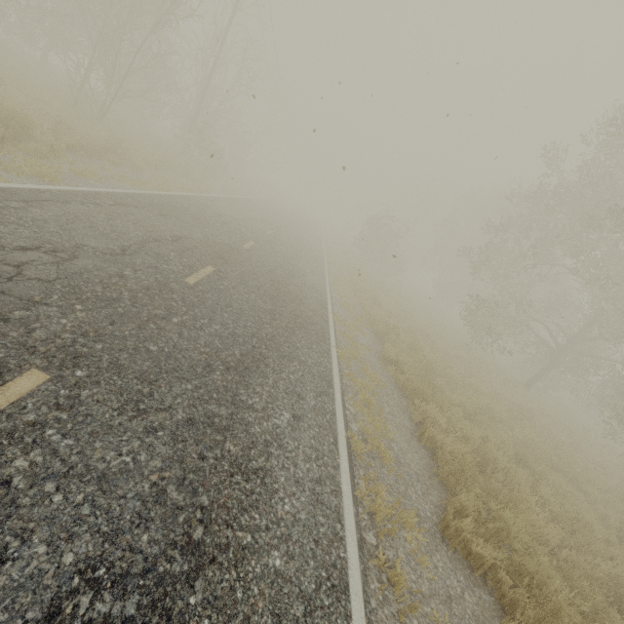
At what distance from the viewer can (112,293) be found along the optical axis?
458cm

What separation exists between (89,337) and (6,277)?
1279 mm

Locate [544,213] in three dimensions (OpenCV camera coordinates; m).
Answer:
(13.23, -5.63, 17.75)

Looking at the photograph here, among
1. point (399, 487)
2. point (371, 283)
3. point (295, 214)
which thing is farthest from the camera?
point (295, 214)

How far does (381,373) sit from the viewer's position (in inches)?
350

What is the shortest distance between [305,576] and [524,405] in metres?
16.3

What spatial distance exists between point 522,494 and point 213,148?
25.1 m

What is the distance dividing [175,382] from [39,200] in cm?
500

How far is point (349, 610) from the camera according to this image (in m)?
2.84

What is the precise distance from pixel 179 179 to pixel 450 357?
52.4ft

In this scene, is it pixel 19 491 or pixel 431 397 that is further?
pixel 431 397

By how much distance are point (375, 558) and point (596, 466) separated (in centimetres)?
1452

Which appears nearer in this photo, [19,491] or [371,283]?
[19,491]

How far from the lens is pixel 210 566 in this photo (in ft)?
8.05

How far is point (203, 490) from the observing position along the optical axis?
115 inches

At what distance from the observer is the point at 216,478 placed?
3105 mm

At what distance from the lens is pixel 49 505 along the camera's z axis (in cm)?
219

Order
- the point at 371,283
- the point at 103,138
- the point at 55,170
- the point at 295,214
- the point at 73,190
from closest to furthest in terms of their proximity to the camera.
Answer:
1. the point at 73,190
2. the point at 55,170
3. the point at 103,138
4. the point at 371,283
5. the point at 295,214

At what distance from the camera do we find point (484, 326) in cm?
1931

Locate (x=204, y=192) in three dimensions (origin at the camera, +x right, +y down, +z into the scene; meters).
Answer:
(-5.67, -6.28, 16.41)

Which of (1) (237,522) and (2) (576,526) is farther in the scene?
(2) (576,526)

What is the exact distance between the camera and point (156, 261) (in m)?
6.25

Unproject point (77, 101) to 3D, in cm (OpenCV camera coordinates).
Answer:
(-1195, -1071, 1591)
